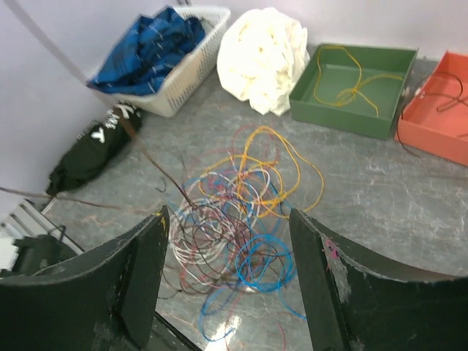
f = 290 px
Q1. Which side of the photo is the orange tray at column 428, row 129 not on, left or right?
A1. Left

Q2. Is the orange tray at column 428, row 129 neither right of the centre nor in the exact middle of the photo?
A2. No

